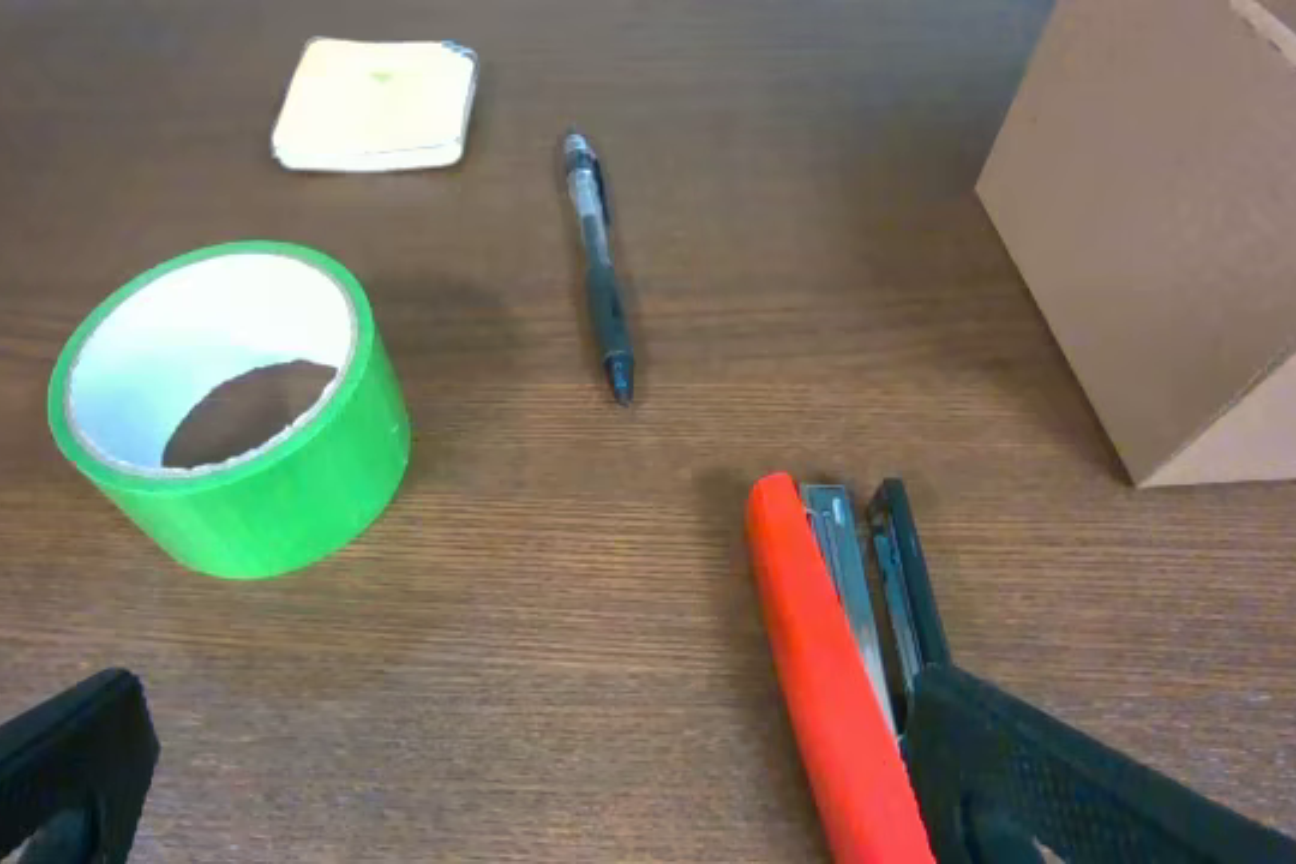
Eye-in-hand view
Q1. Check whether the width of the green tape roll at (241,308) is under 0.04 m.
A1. No

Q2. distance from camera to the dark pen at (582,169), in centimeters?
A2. I'd estimate 31.2 cm.

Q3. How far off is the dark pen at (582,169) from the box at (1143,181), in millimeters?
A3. roughly 183 mm

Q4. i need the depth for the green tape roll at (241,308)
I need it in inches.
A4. The green tape roll at (241,308) sits about 9.7 in away.

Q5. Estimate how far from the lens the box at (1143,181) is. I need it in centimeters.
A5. It's roughly 20.9 cm from the lens.

